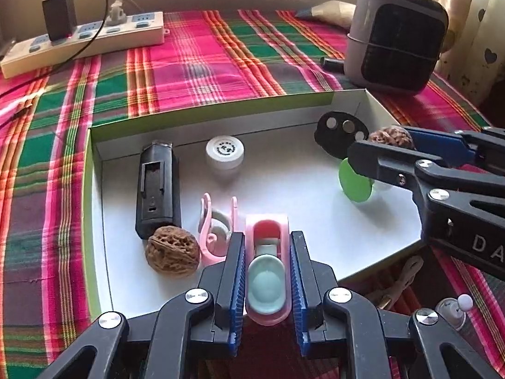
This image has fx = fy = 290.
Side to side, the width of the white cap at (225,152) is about 26 mm.
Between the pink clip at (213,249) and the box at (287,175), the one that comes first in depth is the pink clip.
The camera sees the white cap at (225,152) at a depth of 193 mm.
